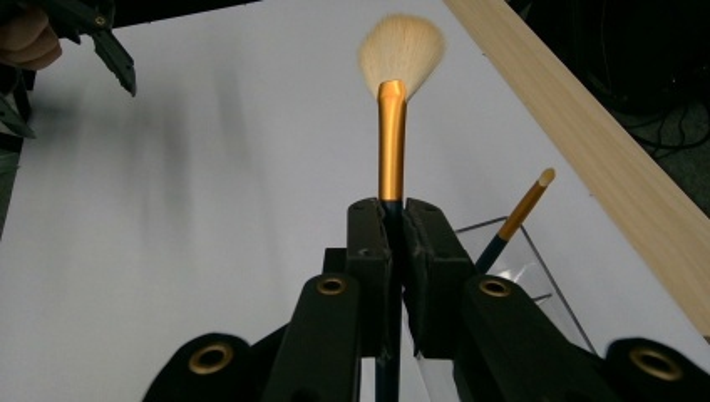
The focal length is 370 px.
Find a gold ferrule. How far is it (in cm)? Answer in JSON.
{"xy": [392, 91], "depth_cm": 8.8}
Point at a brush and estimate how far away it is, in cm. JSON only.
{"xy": [513, 221], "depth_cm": 18.4}
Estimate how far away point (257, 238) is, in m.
0.305
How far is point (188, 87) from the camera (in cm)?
40.4
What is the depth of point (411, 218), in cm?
9.2
